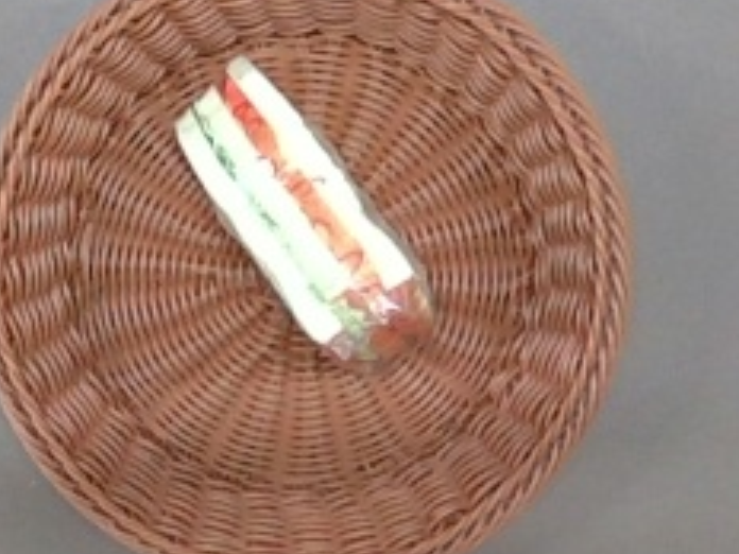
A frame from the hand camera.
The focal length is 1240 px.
### how wide would u say the basket is
Tell me briefly.
About 29.0 cm, judging by the image.

### What is the depth value of the basket? Answer in a sentence.
Its depth is about 61.1 cm.

